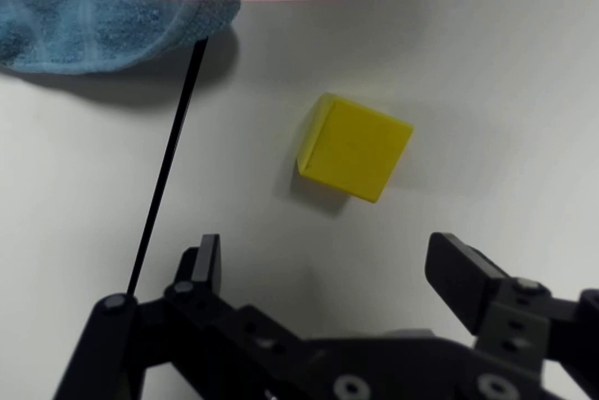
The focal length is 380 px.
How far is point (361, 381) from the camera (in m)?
0.07
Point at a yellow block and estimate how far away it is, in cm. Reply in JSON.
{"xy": [358, 150], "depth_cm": 21.6}
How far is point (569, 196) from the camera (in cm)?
26.3
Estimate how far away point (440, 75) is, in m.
0.25
